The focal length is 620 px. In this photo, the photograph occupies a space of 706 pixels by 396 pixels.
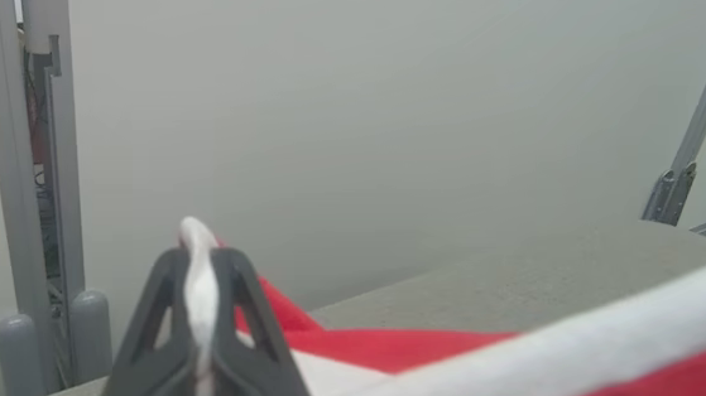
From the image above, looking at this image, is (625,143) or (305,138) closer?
(305,138)

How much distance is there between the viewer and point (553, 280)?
1.695 ft

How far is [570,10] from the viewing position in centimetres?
82.2

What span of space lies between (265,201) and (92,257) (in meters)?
0.195

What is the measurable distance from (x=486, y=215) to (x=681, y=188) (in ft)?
1.416

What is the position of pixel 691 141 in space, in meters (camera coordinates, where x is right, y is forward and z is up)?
(0.529, 1.119, 0.088)

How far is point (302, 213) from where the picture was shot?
0.709m

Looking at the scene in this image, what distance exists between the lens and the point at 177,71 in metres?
0.545

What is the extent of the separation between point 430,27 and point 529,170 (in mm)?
308

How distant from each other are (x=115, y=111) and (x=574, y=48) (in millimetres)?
594

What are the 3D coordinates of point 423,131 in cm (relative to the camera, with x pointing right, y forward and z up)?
(7.9, 76.5, 7.7)

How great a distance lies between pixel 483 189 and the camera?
0.883m

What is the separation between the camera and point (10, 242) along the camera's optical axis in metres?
0.500

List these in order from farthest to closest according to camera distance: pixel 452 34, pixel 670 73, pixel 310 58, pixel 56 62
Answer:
pixel 670 73 > pixel 452 34 > pixel 310 58 > pixel 56 62

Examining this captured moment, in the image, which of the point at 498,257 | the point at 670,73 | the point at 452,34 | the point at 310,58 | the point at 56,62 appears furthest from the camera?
the point at 670,73

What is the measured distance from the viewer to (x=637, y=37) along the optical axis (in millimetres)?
925

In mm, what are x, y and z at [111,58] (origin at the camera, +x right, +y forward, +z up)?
(-203, 502, 120)

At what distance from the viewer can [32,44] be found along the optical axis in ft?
1.495

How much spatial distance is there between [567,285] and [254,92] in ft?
1.049

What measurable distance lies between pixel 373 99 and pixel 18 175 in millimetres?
380

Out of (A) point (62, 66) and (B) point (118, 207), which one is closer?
(A) point (62, 66)

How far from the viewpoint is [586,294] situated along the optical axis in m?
0.501

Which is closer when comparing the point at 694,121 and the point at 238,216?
the point at 238,216
